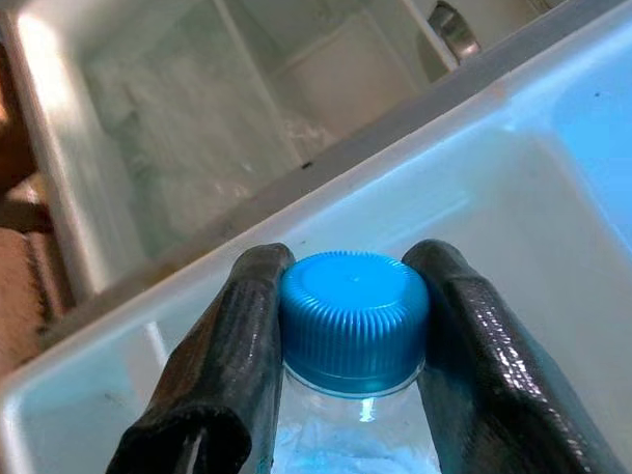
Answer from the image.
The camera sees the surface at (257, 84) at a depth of 46.7 centimetres.
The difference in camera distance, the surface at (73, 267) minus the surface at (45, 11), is -9.6 centimetres.
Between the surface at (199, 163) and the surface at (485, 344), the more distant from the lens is the surface at (199, 163).
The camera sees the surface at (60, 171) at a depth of 44.9 centimetres.
